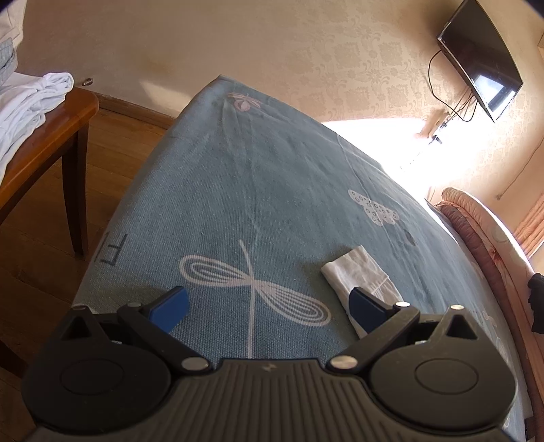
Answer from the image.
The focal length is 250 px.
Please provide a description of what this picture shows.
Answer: The picture shows a robotic gripper above a bed with a blue-grey patterned sheet and a piece of white cloth on it, with folded white fabric on wooden furniture to the left and a black screen mounted on the wall.
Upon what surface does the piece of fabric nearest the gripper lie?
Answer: It lies on a bed covered with a patterned blue-grey sheet.
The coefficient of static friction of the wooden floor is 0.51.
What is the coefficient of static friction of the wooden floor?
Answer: The coefficient of static friction of the wooden floor is 0.51.
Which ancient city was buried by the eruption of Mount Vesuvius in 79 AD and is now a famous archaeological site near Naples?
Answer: Pompeii
depth check: the white garment at pixel (357,272) vs the surface at (288,324), which is farther
Answer: the white garment at pixel (357,272)
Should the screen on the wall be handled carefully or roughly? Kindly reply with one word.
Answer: Carefully
Can you tell me whether the surface at (194,275) or the surface at (312,258) is closer to the camera?
Answer: the surface at (194,275)
How much extra distance from the camera does the surface at (167,51) have compared with the wooden table at pixel (71,112), in centimeters?
Answer: 61.7 centimetres
